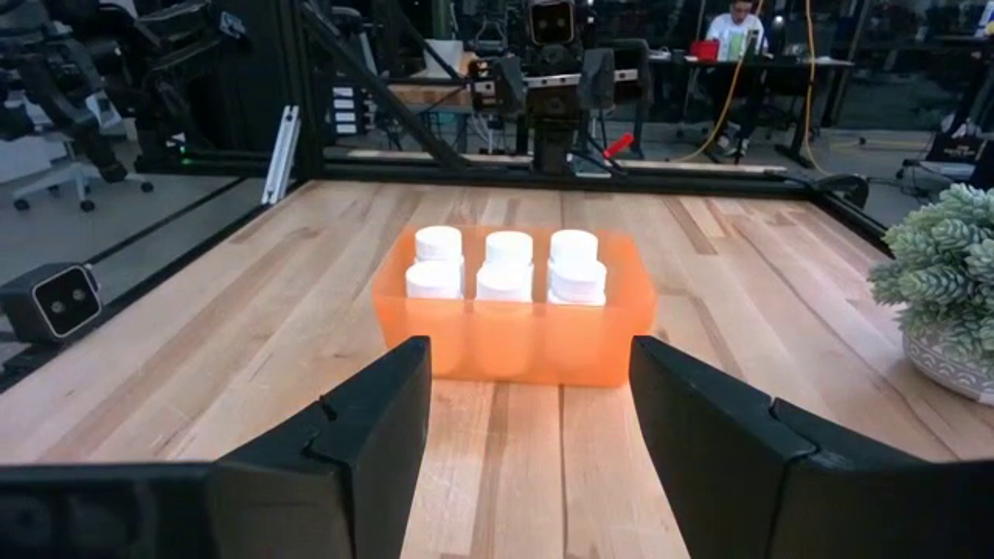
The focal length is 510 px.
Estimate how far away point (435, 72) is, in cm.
188.9
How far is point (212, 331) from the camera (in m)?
0.39
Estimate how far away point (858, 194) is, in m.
0.68
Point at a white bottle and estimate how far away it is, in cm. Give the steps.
Location: (440, 238)
Opposite edges: (415, 261), (463, 261)
Size in pixels = 463 - 415 = 48 px
Actual size: about 3.3 cm
Distance = focal length * actual size / size in pixels = 510 * 3.3 / 48 = 35.1 cm
